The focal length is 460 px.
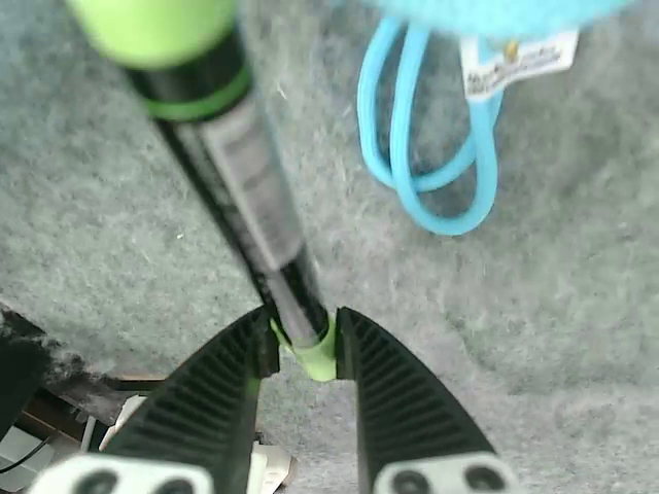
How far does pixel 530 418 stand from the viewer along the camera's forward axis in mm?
232

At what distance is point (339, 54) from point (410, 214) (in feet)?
0.198

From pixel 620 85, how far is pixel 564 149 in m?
0.023

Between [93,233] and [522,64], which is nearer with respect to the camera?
[522,64]

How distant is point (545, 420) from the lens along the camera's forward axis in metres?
0.232

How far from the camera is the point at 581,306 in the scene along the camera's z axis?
0.610ft

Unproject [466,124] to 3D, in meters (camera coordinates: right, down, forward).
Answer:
(0.041, -0.039, 0.147)

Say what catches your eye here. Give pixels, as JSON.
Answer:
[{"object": "green marker", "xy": [241, 165]}]

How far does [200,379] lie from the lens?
98 mm

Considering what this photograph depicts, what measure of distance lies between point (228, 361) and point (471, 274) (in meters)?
0.110

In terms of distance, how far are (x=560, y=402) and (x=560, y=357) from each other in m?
0.033

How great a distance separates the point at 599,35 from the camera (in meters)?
0.129

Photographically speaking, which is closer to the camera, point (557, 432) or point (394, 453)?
point (394, 453)

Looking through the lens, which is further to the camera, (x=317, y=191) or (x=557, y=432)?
(x=557, y=432)

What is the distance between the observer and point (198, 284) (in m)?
0.202

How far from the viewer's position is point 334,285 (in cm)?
19.3

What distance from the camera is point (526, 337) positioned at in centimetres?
19.9

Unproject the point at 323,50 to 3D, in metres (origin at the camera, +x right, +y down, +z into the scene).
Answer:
(-0.004, -0.058, 0.138)
